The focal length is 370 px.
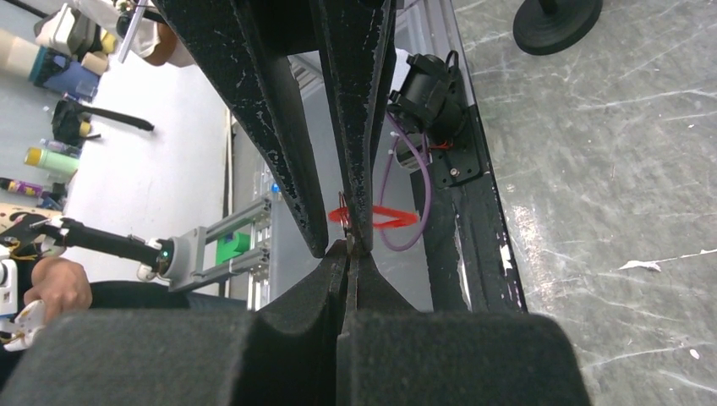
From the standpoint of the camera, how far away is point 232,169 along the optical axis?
2.79m

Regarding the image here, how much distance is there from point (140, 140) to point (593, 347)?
270.0 centimetres

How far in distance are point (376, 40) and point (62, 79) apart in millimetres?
2946

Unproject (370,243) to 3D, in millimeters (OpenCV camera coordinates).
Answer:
(2, 14, 126)

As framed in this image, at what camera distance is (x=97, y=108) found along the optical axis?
7.332 feet

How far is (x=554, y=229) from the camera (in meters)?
0.43

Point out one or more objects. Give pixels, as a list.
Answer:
- thin silver key [344, 222]

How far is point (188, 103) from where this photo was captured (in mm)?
2777

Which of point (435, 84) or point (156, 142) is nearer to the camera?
point (435, 84)

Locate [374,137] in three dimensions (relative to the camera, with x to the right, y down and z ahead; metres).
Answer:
(0.003, -0.019, 0.108)

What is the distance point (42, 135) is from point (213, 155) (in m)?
0.99

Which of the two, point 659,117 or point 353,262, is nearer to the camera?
point 353,262

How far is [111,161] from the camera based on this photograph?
2210 millimetres

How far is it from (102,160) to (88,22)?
100.4 centimetres

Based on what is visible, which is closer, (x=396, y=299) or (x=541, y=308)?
(x=396, y=299)

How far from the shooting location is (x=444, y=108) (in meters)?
0.50

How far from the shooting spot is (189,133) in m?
2.69

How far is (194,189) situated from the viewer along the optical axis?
2.57 metres
